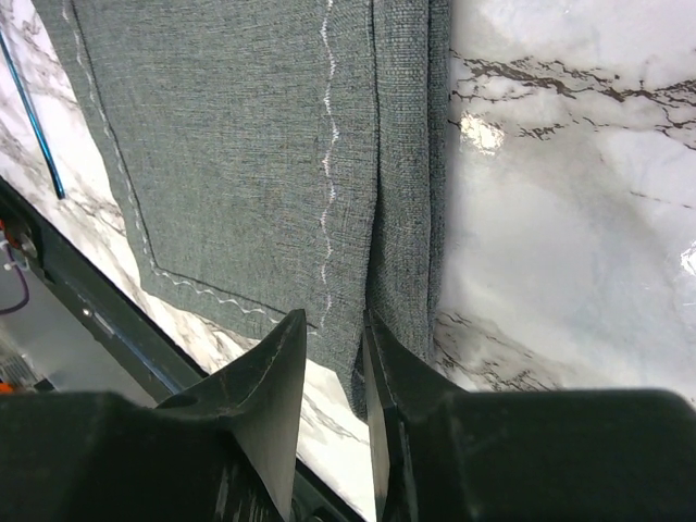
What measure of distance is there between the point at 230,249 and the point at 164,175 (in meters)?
0.063

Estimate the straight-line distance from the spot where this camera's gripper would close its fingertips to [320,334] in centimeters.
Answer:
6.0

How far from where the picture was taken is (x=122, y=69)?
0.774ft

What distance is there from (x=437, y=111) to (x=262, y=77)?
0.082m

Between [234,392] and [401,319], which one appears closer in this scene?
[234,392]

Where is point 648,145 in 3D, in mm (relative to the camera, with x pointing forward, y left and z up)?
(116, -82, 33)

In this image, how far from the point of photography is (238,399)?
75 mm

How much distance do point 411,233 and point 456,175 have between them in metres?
0.026

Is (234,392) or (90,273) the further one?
(90,273)

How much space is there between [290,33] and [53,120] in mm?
261

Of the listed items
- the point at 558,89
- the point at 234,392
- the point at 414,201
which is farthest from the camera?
the point at 414,201

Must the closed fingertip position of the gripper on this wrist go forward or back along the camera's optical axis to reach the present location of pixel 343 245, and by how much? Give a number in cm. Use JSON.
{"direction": "forward", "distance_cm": 2.7}

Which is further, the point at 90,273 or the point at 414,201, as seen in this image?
the point at 90,273

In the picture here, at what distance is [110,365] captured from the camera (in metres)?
0.521

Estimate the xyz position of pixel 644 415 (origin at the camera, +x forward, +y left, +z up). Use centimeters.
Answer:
(3.2, -2.3, -1.2)

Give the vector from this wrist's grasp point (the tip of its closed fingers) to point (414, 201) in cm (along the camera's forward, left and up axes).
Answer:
(0.1, -2.9, 4.1)

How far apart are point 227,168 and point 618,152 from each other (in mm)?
171

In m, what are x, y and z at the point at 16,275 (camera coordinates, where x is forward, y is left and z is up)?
(0.590, 0.467, -0.017)

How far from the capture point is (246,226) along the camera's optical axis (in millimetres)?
231

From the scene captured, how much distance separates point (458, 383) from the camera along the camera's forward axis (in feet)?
0.648

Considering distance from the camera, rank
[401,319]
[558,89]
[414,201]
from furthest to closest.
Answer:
[401,319] → [414,201] → [558,89]

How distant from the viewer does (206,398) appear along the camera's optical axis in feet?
0.243

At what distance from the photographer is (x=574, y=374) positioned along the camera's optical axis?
161mm

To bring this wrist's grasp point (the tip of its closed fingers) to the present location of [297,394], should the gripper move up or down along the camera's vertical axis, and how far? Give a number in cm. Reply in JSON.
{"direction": "down", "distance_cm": 1.9}

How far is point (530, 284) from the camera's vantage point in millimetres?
155

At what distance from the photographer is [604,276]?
0.139 m

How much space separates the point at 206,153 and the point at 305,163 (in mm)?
74
